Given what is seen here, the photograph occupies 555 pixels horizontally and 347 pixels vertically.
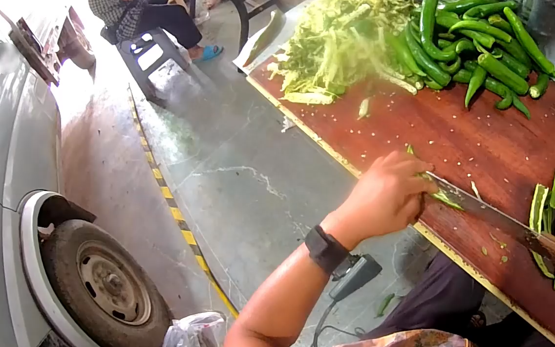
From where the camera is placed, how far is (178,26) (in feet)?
6.089

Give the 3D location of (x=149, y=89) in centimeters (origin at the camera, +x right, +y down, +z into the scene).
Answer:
(-91.9, -54.6, 187.8)

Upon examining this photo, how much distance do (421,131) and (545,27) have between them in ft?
1.035

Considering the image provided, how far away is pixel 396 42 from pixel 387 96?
0.115 metres

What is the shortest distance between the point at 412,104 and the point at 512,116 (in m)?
0.174

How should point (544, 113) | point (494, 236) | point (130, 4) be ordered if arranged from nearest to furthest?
point (494, 236), point (544, 113), point (130, 4)

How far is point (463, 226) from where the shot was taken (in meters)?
0.336

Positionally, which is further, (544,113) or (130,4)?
(130,4)

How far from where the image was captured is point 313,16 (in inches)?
20.22

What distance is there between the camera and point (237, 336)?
0.317m

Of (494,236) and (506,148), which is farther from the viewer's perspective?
(506,148)

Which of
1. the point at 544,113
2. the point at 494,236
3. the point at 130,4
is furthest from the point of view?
the point at 130,4

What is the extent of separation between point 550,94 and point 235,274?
1.166m

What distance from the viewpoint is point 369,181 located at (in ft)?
1.135

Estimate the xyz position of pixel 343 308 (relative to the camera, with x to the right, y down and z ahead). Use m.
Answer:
(0.215, 0.496, 1.005)

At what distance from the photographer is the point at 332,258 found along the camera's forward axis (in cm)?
33.7

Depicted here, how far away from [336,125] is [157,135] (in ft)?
4.748

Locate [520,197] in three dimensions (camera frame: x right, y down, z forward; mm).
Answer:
(331, 35, 316)

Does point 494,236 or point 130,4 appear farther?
point 130,4

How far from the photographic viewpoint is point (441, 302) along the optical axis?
0.402m

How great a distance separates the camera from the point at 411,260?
980 mm

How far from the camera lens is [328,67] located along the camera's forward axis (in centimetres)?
48.3

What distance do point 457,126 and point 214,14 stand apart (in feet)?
7.272
